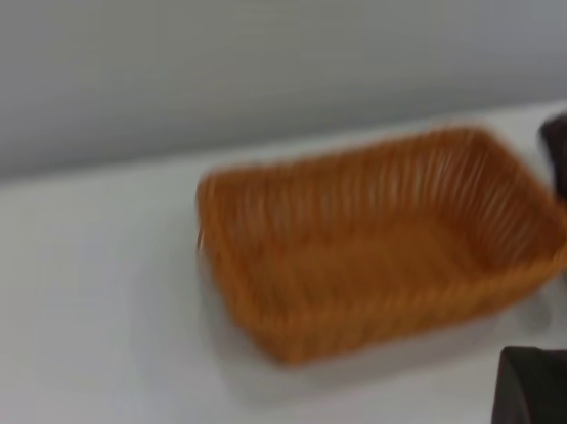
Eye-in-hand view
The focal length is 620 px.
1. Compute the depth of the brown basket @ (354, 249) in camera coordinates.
60.7 cm
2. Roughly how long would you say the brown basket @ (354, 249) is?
28.3 cm
